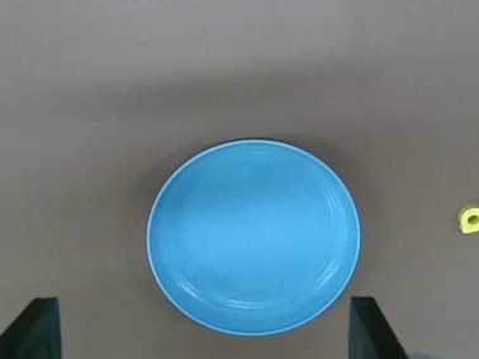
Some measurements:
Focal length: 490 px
the blue plate at pixel (251, 239) left or right of hand = Right
gripper advance to level with the blue plate at pixel (251, 239) = 30.4cm
